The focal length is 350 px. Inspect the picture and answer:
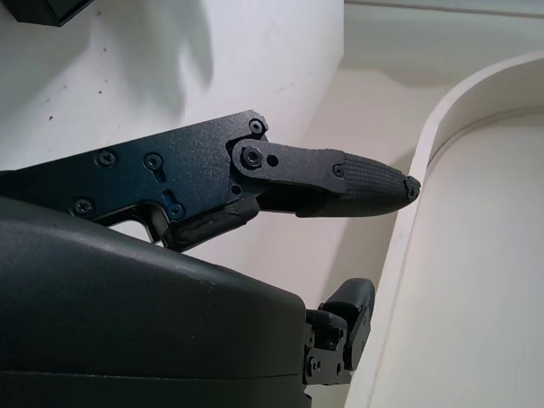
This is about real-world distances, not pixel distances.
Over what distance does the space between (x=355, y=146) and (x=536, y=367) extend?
72.6 centimetres

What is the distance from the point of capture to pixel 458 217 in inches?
36.38

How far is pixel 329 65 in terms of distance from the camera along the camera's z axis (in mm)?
870

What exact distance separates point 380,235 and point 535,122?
65.9 cm

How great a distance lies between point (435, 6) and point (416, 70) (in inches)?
17.72

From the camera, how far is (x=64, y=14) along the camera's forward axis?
21.1cm

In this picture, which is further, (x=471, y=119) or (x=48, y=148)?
(x=471, y=119)

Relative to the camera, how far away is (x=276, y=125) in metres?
0.67

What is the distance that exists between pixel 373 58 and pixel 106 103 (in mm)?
1275

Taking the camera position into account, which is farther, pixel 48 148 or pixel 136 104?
pixel 136 104

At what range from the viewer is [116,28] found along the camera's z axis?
0.29m

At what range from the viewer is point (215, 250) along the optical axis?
573 millimetres

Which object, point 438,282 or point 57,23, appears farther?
point 438,282

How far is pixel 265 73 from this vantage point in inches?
22.36

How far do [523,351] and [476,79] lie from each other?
72.8 centimetres

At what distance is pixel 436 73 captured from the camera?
1278 millimetres

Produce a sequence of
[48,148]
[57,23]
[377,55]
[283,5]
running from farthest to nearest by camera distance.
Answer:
[377,55], [283,5], [48,148], [57,23]

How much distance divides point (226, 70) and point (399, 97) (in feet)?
3.09

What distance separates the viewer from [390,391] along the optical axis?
27.85 inches

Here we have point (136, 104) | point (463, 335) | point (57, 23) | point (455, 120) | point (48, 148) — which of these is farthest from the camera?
point (455, 120)

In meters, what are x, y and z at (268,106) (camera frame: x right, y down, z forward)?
(-0.005, -0.168, 0.610)

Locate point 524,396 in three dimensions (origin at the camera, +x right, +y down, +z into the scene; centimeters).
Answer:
(49.4, 37.8, 66.9)

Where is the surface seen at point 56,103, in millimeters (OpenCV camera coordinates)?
(-158, -74, 260)
